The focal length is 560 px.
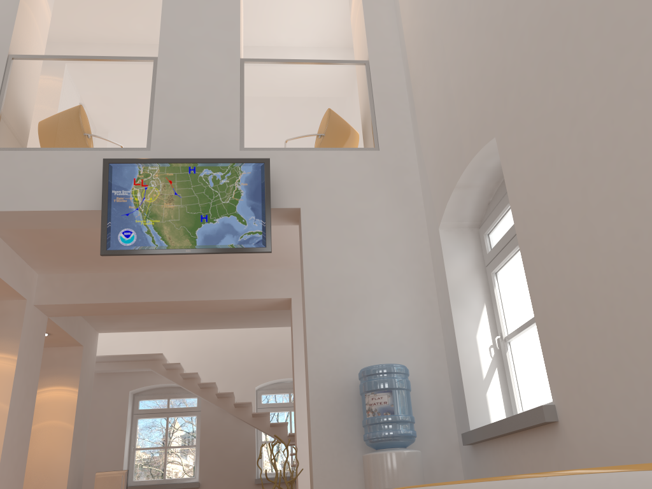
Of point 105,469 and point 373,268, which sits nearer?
point 373,268

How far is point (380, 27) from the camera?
19.6 feet

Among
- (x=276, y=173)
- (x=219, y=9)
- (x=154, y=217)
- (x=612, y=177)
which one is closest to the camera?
(x=612, y=177)

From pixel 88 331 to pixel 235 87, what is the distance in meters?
5.39

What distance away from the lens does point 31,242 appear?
20.4ft

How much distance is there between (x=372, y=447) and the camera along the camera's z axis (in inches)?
156

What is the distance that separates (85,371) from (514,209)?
25.2 ft

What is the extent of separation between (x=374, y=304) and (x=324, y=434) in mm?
1113

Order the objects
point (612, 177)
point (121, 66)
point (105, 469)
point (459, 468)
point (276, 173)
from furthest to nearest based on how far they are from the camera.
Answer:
point (105, 469) > point (121, 66) > point (276, 173) > point (459, 468) > point (612, 177)

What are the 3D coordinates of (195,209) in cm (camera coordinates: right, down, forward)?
(-109, -29, 473)

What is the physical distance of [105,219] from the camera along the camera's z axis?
15.2ft

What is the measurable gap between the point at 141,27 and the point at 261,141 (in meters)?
4.18

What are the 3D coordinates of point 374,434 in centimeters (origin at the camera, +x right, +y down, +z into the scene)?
(33, 131, 389)

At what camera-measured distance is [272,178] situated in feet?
16.7

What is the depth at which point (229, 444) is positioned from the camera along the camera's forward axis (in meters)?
10.1

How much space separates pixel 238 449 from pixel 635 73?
9.45 metres

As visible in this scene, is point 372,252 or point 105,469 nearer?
point 372,252

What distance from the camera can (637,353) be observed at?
219cm

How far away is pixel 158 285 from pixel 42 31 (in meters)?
3.18

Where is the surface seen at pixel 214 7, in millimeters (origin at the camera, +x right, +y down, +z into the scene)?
(-1165, -2472, 5885)

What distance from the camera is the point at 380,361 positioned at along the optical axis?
450 cm

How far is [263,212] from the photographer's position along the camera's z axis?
4787 millimetres

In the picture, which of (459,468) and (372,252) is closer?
(459,468)
